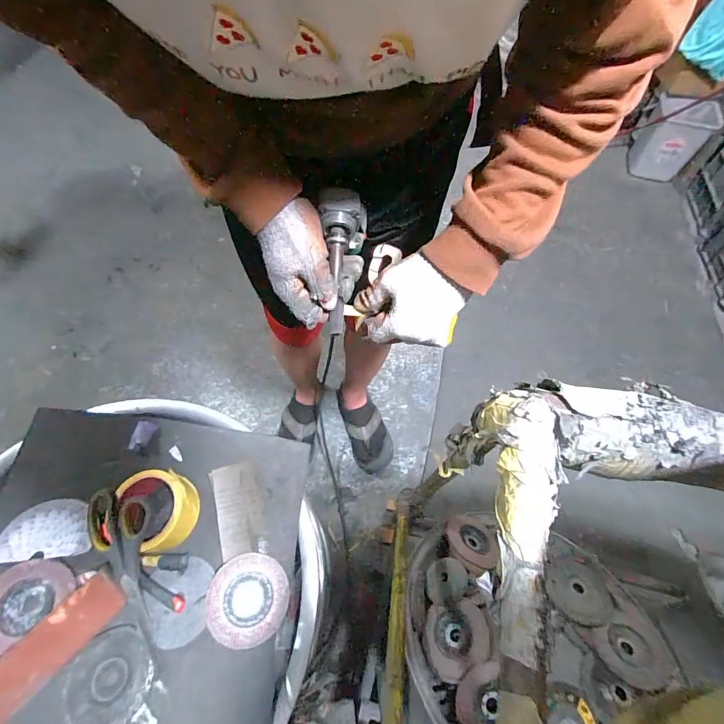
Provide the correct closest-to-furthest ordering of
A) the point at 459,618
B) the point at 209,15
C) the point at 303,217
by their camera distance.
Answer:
the point at 209,15 → the point at 303,217 → the point at 459,618

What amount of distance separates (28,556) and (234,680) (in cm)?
28.0

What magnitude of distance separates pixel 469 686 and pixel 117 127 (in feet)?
6.28

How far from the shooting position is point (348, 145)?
1.280 feet

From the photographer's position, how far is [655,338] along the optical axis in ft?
3.68

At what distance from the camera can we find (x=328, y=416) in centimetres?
97.1

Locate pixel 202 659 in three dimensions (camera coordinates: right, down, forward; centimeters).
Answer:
(-17.2, 32.2, 40.6)

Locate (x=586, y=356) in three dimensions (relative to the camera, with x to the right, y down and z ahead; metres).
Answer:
(0.649, -0.017, 1.081)

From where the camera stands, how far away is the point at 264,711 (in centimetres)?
39.0

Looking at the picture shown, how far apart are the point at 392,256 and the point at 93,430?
18.88 inches

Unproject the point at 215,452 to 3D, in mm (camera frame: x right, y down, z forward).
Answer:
(-201, 124, 513)

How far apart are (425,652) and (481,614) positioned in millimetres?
92

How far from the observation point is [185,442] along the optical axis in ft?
1.72

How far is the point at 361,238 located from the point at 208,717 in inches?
21.36

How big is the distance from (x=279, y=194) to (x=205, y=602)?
1.469 ft

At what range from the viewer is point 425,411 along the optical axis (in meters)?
0.99

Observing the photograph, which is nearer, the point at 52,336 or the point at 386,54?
the point at 386,54

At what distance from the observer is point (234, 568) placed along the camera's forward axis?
1.470 feet

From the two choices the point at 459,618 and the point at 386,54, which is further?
the point at 459,618

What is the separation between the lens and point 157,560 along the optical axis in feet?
1.46

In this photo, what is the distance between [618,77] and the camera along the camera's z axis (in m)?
0.25

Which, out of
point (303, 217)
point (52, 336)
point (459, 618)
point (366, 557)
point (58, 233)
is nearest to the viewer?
point (303, 217)

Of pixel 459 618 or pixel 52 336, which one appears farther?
pixel 52 336
